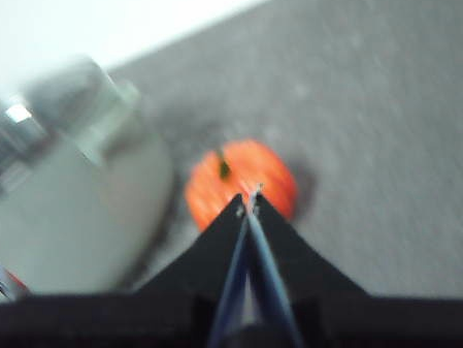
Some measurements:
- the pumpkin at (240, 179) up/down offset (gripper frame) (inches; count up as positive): -4
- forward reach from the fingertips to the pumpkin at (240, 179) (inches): 7
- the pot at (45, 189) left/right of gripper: left
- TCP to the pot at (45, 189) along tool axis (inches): 7
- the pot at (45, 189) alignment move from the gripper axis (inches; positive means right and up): [-6, -4]
